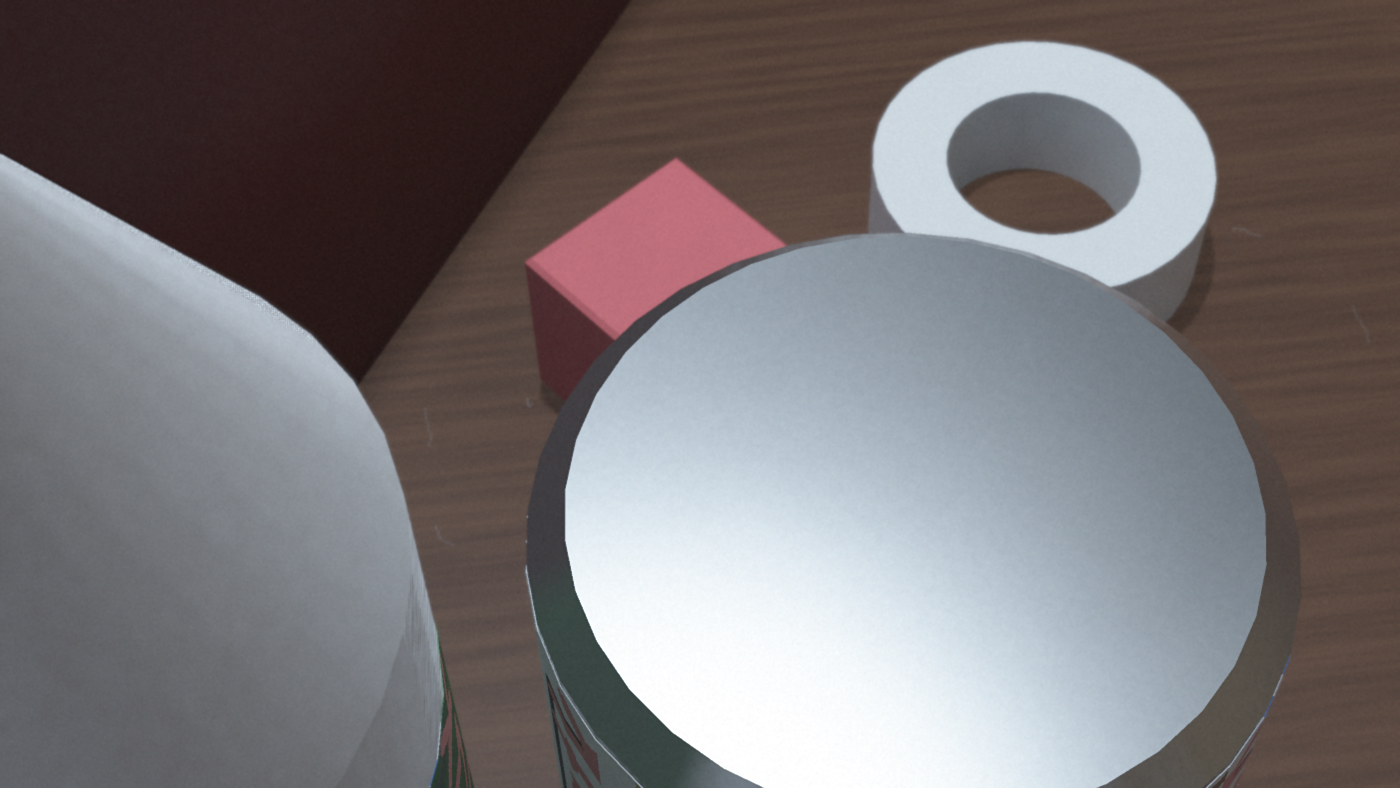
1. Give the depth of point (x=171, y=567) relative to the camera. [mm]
Approximately 134 mm.
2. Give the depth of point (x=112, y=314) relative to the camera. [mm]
Approximately 133 mm.
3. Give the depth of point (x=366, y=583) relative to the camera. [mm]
Approximately 150 mm.
